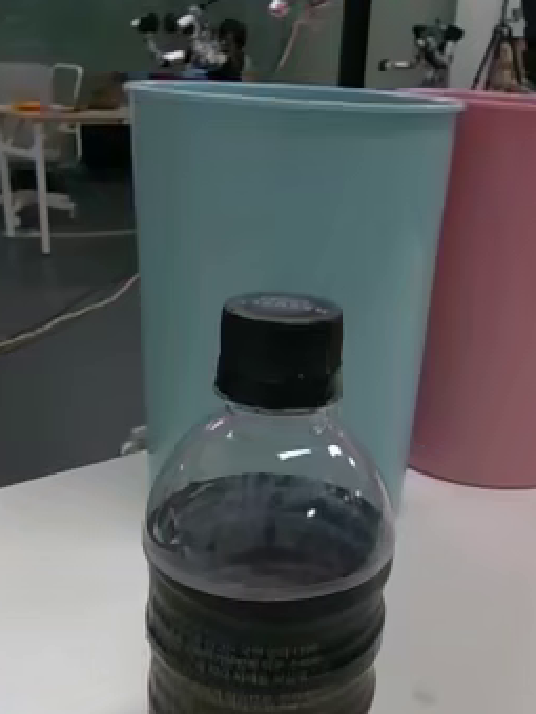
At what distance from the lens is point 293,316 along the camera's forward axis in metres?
0.197

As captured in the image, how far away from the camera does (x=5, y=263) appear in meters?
4.611

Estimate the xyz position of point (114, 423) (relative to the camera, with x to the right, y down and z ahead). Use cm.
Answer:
(-49.6, 21.9, 269.7)

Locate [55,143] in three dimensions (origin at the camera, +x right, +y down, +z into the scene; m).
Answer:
(-1.301, -1.292, 5.368)

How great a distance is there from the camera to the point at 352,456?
21.1 cm

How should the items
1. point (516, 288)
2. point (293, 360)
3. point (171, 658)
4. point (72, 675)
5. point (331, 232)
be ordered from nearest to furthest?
point (293, 360), point (171, 658), point (72, 675), point (331, 232), point (516, 288)

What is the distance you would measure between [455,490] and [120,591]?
0.223m

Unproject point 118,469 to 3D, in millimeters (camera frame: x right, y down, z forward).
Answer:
(-93, 71, 515)

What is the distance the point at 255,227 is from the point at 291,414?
18.0 cm

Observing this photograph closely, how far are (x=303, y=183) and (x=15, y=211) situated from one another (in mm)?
5213

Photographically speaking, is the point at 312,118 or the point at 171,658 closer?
the point at 171,658

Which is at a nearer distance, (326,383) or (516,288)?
(326,383)

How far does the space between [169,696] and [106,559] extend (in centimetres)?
20.5

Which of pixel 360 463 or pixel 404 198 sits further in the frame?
pixel 404 198

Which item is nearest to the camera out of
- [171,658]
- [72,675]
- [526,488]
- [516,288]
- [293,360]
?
[293,360]

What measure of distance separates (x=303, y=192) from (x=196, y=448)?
17.6 centimetres

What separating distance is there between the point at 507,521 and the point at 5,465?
215.0 cm

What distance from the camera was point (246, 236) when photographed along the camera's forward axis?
36.9 cm

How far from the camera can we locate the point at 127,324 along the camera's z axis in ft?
12.042

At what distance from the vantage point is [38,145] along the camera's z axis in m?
4.663

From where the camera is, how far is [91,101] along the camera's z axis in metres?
4.901

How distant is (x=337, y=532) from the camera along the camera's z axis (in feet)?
0.664

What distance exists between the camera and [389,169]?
14.39 inches
